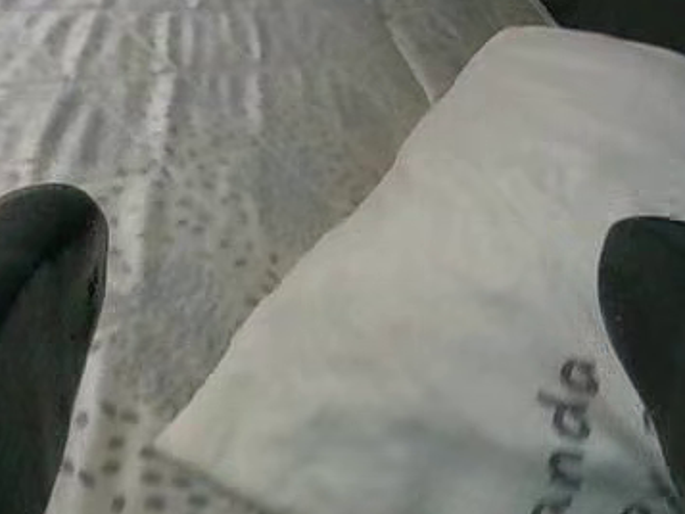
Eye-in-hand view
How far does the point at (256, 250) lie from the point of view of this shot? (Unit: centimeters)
Approximately 47.0 centimeters

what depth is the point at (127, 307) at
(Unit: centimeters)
Approximately 39.2 centimeters

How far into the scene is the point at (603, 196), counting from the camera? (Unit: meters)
Approximately 0.373 meters

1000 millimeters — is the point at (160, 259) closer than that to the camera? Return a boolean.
True

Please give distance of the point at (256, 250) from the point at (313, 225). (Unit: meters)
Approximately 0.060 meters

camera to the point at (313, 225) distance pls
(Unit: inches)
Approximately 20.3 inches

